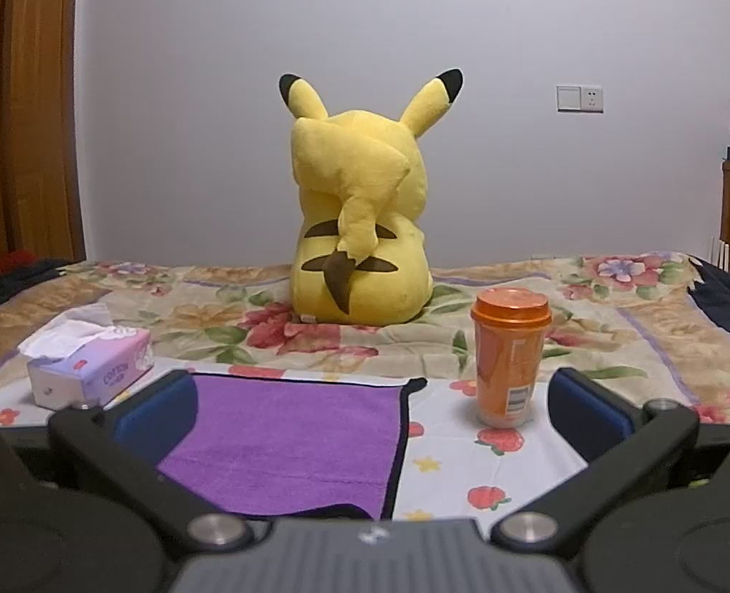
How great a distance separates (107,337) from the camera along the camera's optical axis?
608 millimetres

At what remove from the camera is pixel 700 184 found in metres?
1.658

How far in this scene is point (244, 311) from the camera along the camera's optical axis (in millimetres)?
969

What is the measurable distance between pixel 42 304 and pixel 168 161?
118.0 cm

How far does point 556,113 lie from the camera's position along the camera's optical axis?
5.511 ft

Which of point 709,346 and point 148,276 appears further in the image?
point 148,276

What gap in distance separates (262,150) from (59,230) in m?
0.896

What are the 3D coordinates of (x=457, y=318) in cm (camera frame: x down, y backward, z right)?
(3.6, -85.7, 15.0)

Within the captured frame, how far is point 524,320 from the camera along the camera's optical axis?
48.8 centimetres

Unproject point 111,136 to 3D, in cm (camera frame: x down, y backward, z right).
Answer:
(-63.2, -191.5, -103.8)

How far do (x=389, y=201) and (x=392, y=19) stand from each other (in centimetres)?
115.7

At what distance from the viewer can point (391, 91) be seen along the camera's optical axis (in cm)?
174.1

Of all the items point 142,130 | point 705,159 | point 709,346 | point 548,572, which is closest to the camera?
point 548,572

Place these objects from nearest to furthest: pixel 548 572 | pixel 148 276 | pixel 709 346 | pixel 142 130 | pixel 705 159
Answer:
pixel 548 572, pixel 709 346, pixel 148 276, pixel 705 159, pixel 142 130

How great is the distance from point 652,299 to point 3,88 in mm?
1422

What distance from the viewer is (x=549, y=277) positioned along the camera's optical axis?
1037 mm

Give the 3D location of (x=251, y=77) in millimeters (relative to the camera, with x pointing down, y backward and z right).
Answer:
(-785, -1782, -415)

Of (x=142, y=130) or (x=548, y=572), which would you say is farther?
(x=142, y=130)

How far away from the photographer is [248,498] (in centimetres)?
41.9

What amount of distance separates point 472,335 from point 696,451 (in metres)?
0.735

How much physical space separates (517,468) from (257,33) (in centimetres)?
176.6

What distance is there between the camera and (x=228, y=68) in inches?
70.08
